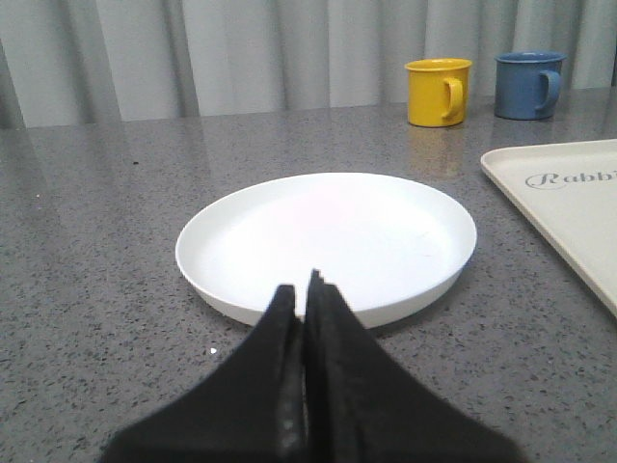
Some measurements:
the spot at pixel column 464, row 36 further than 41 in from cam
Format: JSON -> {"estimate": false}
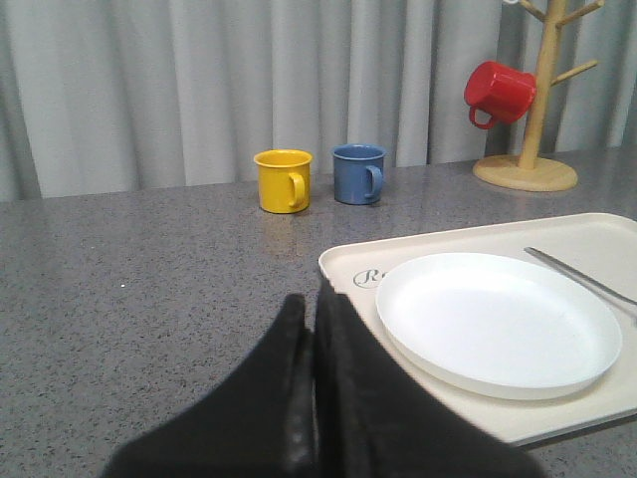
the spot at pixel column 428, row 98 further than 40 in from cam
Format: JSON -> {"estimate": false}
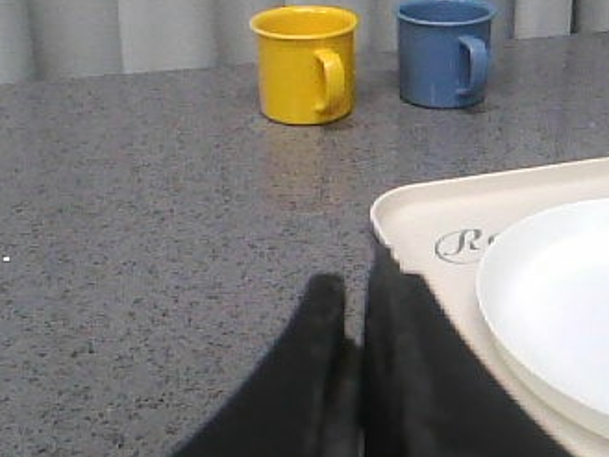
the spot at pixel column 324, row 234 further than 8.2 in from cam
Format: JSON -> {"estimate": true}
